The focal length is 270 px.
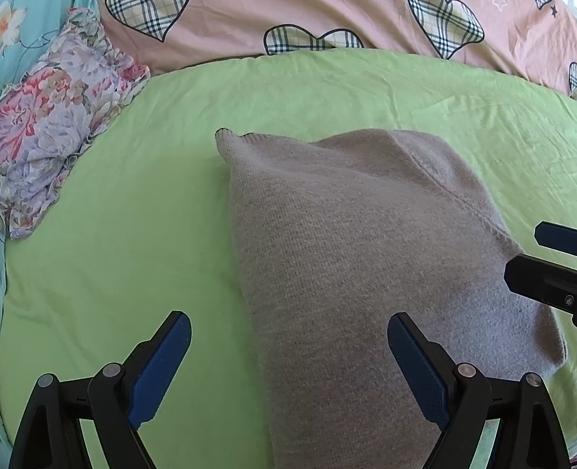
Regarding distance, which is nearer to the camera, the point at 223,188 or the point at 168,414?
the point at 168,414

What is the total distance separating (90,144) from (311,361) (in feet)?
1.644

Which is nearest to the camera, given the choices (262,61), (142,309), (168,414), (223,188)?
(168,414)

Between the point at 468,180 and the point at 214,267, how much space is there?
0.805 ft

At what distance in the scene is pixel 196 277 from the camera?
0.703 ft

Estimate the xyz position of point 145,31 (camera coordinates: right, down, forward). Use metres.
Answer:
(-0.289, -0.417, 0.369)

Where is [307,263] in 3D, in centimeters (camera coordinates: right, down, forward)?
(1.1, 1.6, 15.0)

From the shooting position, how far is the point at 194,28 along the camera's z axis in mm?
387

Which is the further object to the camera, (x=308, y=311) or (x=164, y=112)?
(x=164, y=112)

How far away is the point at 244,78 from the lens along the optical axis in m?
0.406

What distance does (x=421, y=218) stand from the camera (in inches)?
6.77

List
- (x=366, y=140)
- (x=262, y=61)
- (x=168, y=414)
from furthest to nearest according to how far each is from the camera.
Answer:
(x=262, y=61), (x=366, y=140), (x=168, y=414)

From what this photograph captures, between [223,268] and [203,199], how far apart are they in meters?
0.089

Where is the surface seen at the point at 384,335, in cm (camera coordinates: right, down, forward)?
(5.2, 5.4, 13.1)

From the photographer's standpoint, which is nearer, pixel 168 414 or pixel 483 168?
pixel 168 414

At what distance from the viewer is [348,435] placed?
0.366 ft

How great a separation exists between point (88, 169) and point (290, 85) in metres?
0.353

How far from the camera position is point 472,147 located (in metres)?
0.321

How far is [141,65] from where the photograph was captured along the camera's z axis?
433mm

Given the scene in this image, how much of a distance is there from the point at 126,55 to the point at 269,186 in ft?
1.764

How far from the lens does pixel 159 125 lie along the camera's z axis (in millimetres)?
358

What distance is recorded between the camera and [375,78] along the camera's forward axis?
0.394 m

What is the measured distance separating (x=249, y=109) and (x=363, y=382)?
1.189 feet
